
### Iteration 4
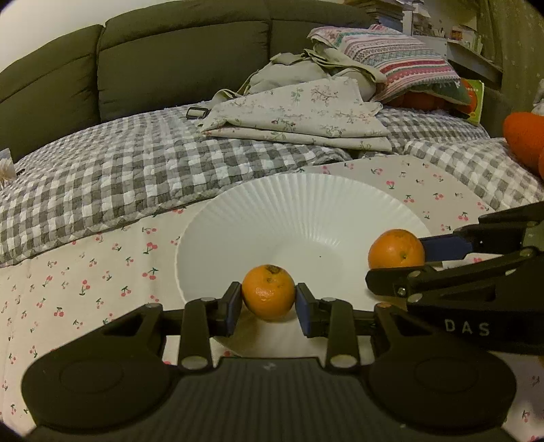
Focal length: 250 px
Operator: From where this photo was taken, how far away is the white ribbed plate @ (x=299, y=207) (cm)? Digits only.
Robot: 26.1
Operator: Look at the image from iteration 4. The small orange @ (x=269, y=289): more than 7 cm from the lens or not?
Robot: Yep

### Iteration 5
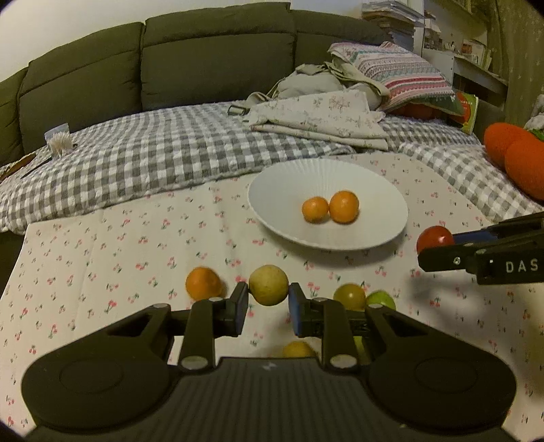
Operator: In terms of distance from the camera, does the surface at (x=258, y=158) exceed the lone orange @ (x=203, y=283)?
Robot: Yep
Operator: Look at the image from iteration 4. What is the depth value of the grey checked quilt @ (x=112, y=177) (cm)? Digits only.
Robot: 28.6

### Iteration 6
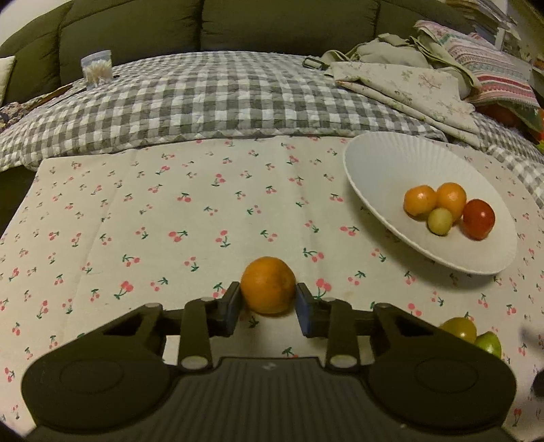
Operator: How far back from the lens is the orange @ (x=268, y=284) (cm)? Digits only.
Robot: 14.1
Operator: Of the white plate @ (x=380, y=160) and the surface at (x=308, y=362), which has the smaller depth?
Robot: surface at (x=308, y=362)
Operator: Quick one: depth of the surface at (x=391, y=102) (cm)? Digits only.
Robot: 34.4

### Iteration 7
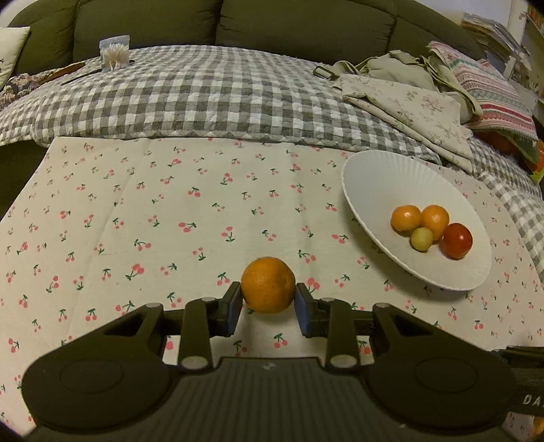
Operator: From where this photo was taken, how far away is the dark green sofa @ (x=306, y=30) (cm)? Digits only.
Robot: 62.3
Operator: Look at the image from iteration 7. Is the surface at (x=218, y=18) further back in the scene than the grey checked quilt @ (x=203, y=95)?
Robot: Yep

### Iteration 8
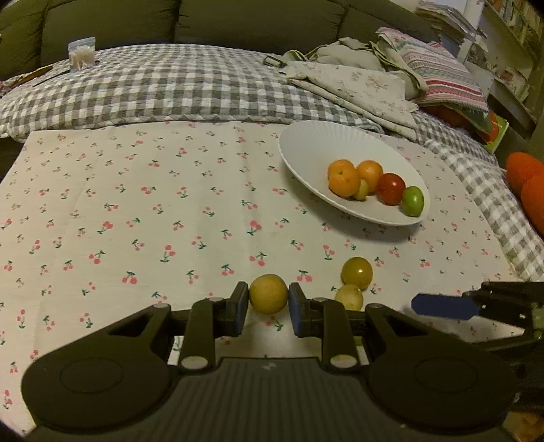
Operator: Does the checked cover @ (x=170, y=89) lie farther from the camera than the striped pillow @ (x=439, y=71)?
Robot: Nope
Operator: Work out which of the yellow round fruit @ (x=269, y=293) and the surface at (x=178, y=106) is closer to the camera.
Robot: yellow round fruit @ (x=269, y=293)
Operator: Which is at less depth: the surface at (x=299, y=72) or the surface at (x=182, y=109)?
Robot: surface at (x=182, y=109)
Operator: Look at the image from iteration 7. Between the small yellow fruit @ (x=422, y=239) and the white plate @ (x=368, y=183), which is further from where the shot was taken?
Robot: white plate
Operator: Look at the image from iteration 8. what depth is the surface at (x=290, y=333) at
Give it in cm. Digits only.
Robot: 18.6

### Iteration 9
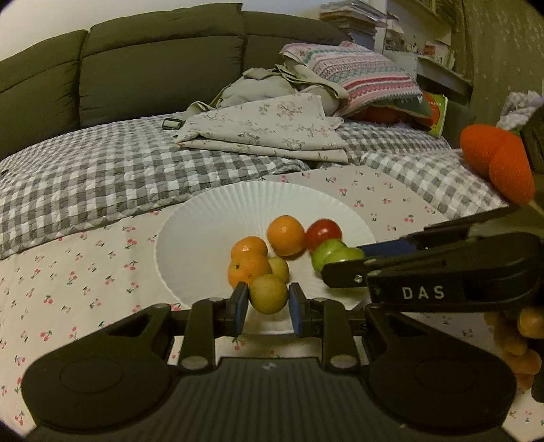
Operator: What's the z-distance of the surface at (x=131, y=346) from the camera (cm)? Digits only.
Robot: 6.1
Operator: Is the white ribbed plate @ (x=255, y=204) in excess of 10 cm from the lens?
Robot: Yep
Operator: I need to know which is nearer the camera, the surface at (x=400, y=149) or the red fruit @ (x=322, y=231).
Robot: red fruit @ (x=322, y=231)
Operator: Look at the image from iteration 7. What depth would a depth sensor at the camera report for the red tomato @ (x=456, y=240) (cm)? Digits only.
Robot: 21.7
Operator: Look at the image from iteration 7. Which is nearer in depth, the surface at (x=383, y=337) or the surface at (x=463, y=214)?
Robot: surface at (x=383, y=337)
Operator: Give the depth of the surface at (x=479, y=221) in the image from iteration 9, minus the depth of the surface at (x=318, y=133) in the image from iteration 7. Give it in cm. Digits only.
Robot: -20.9
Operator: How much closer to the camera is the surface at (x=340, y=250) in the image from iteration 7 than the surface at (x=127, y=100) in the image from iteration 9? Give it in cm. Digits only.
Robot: 40.0
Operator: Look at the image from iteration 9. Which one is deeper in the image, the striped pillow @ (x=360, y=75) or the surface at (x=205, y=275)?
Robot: striped pillow @ (x=360, y=75)
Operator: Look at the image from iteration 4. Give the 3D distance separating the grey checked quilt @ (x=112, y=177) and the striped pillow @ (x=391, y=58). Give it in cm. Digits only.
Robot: 62.9
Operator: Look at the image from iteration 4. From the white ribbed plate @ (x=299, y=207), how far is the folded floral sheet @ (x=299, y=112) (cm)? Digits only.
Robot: 27.6
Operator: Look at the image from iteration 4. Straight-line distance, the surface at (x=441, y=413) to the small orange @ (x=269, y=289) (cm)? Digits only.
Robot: 11.5
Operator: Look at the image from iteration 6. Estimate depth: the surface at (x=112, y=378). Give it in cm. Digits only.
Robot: 4.7
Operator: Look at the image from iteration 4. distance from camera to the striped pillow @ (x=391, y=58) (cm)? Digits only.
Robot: 45.4
